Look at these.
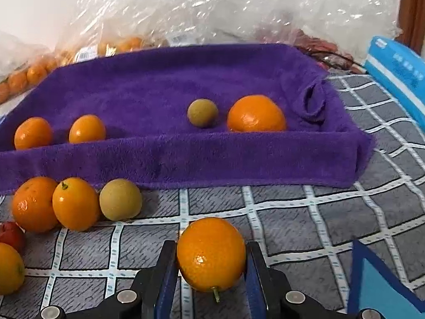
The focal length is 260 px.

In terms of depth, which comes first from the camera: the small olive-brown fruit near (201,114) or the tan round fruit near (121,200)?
The tan round fruit is the nearer one.
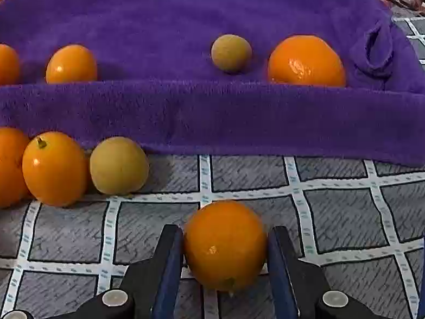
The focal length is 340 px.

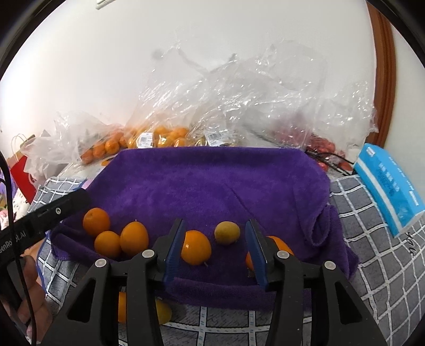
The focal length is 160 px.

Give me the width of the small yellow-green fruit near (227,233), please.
Something like 2.6 centimetres.
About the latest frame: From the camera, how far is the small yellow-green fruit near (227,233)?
15.2 centimetres.
